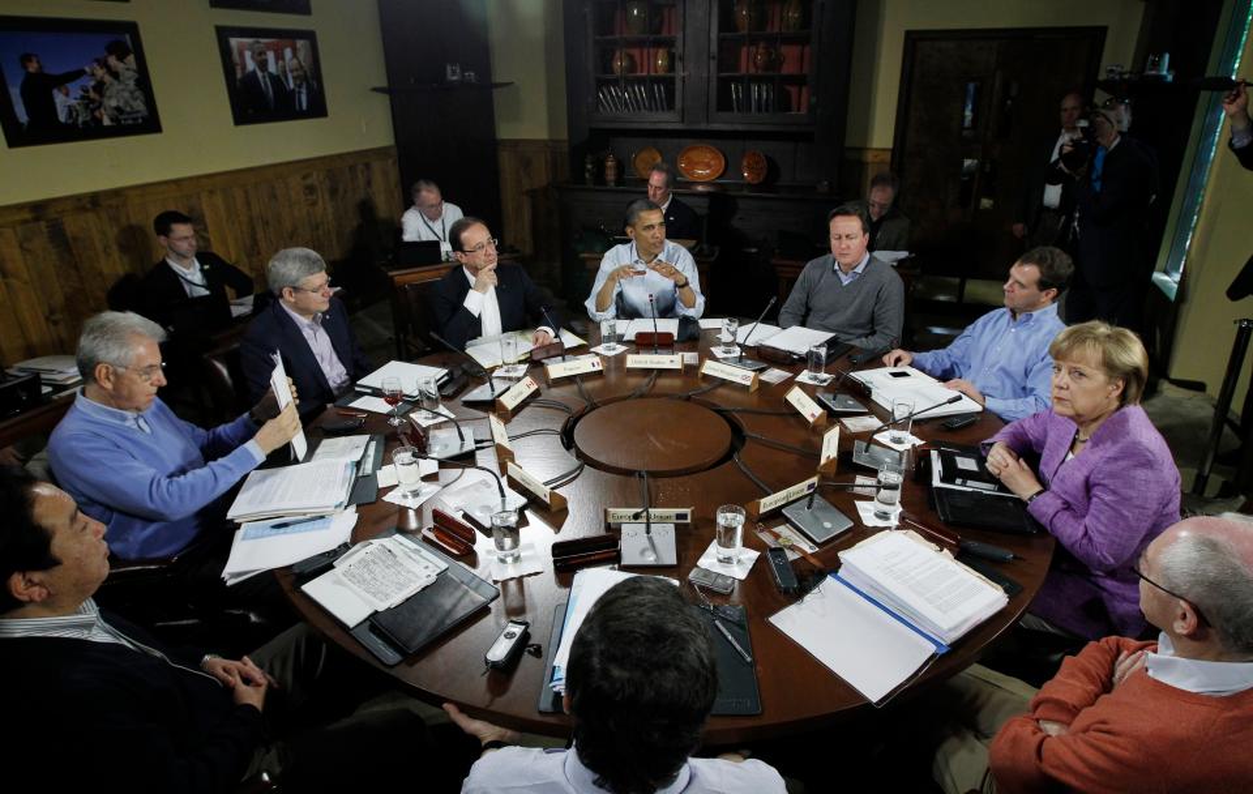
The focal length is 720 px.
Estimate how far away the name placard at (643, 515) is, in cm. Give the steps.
Opposite edges: (604, 515), (692, 515)
Physical span across the line of sight ≈ 21.8 cm
Apparent span = 692 - 604 = 88 px
Depth = focal length · physical span / apparent span = 720 · 21.8 / 88 = 178.4 cm
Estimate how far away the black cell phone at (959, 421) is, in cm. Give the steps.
Opposite edges: (941, 425), (979, 418)
Physical span across the line of sight ≈ 12.2 cm
Apparent span = √((979 - 941)² + (425 - 418)²) = 39 px
Depth = focal length · physical span / apparent span = 720 · 12.2 / 39 = 225.2 cm
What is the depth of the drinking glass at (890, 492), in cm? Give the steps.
Opposite edges: (890, 462), (885, 522)
Physical span across the line of sight ≈ 15.0 cm
Apparent span = √((890 - 885)² + (522 - 462)²) = 60 px
Depth = focal length · physical span / apparent span = 720 · 15.0 / 60 = 180.0 cm
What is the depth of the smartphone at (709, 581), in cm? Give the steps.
Opposite edges: (688, 574), (734, 589)
Physical span across the line of sight ≈ 10.7 cm
Apparent span = √((734 - 688)² + (589 - 574)²) = 48 px
Depth = focal length · physical span / apparent span = 720 · 10.7 / 48 = 160.5 cm
